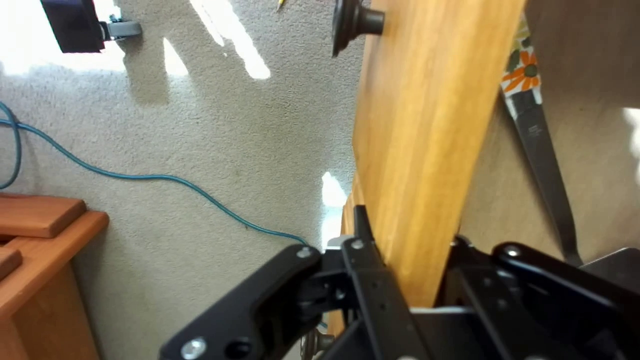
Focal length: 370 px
Q1. how far away is the spot at (475,305) from the camera in this shot
A1. ~91 millimetres.

Q2. Determine the additional camera distance of the spot at (131,285) over the spot at (82,57).
A2. ~249 millimetres.

Q3. How far apart, point to point, are the spot at (131,51) and the spot at (111,242)?
A3. ~482 millimetres.

